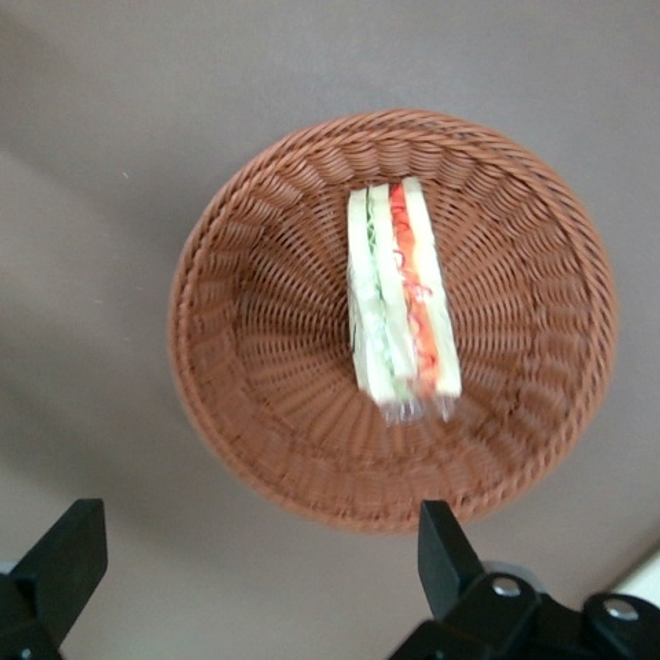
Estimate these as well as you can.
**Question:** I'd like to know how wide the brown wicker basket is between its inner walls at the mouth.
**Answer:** ~27.3 centimeters

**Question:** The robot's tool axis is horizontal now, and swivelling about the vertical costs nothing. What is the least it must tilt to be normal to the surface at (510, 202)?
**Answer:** ~25 degrees

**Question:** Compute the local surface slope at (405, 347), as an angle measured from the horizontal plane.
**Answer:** ~44 degrees

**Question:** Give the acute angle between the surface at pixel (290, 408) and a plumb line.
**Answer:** ~86 degrees

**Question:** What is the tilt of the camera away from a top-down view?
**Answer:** ~16 degrees

